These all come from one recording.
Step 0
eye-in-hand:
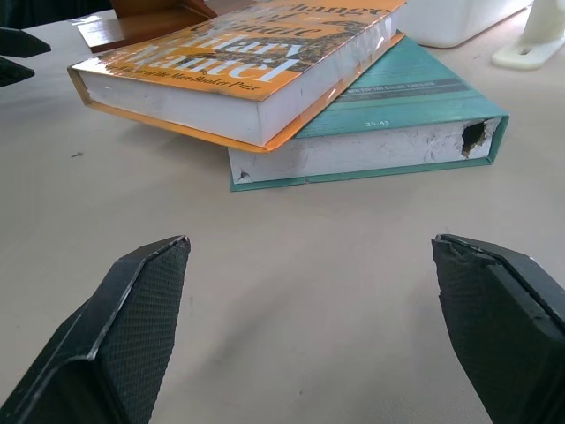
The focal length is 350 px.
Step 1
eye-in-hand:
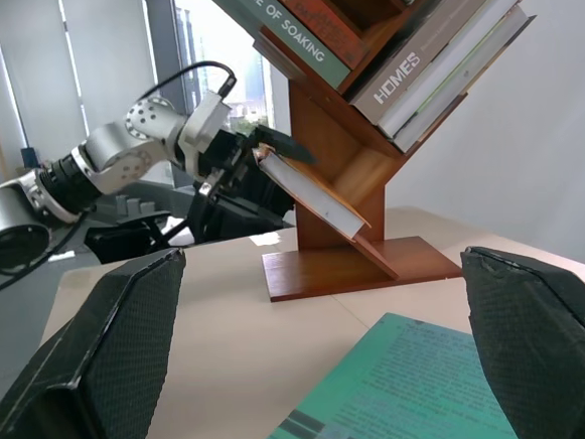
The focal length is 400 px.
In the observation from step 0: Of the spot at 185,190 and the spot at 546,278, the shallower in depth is the spot at 546,278.
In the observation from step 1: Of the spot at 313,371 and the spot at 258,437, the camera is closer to the spot at 258,437.
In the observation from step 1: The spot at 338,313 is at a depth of four hundred seventy-three millimetres.
